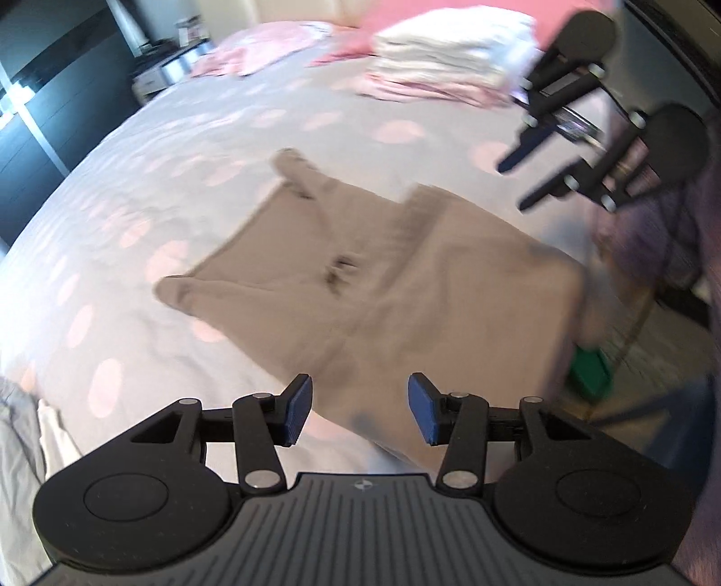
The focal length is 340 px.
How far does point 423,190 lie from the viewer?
319 mm

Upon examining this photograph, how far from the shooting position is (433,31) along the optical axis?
1.207ft

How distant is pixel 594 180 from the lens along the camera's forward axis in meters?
0.156

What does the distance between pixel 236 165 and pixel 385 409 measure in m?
0.432

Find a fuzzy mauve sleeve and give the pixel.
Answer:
(654, 235)

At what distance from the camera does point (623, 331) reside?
25.60 inches

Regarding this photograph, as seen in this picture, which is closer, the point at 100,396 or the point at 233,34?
the point at 100,396

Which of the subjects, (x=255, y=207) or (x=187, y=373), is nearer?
(x=187, y=373)

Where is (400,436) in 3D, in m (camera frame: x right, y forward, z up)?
(0.024, 0.205, -0.087)

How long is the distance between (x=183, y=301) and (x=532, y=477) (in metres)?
0.349

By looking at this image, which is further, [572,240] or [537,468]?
[572,240]

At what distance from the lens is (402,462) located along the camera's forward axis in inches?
7.92

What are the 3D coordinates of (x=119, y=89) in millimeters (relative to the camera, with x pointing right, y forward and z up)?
(-1645, 1467, 1428)

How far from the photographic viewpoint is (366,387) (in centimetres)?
23.2

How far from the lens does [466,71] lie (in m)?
0.396

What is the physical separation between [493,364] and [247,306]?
8.46 inches

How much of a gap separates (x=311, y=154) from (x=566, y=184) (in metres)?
0.344

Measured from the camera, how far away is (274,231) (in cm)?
34.8
